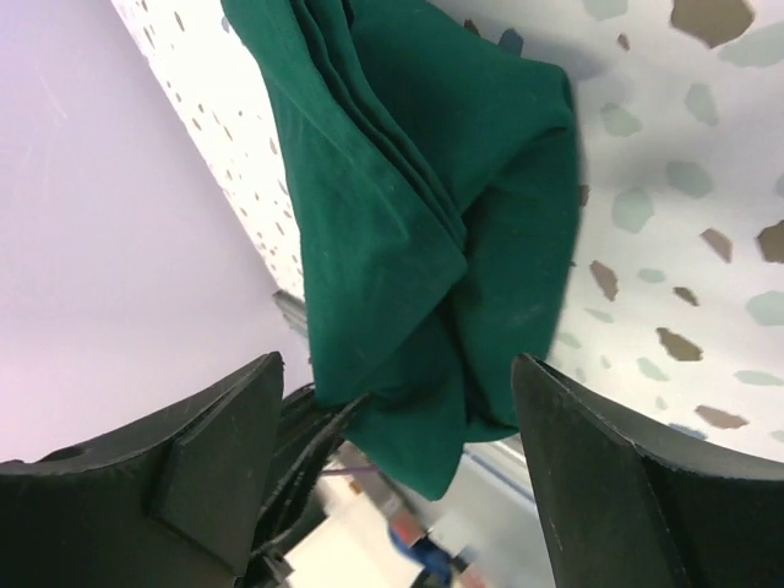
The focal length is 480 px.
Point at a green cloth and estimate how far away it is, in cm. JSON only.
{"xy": [429, 141], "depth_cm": 16.4}
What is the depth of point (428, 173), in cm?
15.4
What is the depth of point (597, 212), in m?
0.195
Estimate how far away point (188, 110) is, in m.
0.591
